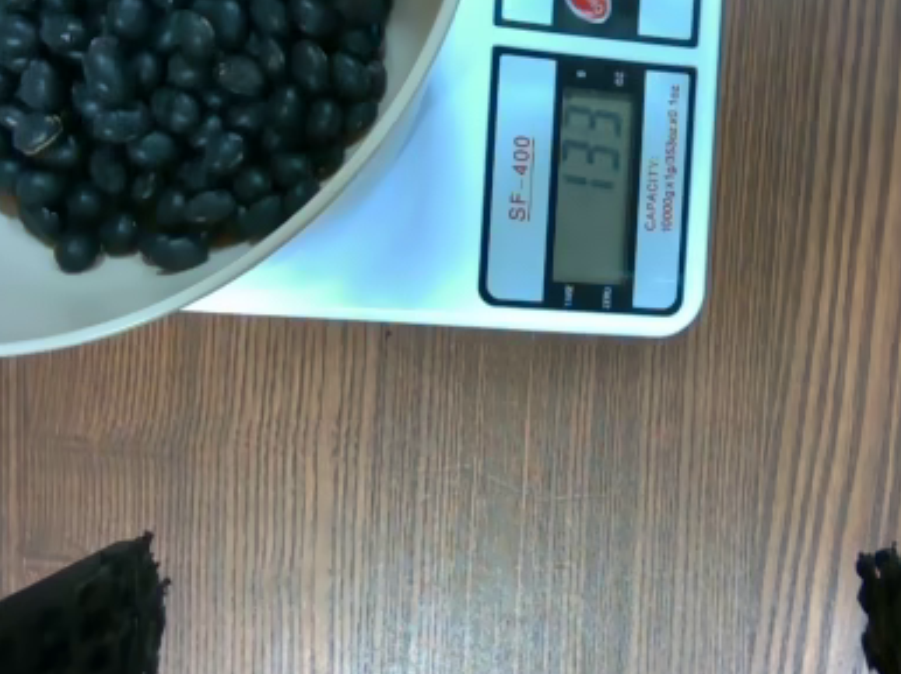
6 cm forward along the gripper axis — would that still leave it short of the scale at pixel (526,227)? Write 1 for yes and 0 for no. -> 1
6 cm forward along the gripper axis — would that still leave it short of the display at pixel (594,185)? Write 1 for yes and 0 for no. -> 1
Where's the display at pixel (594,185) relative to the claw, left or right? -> right
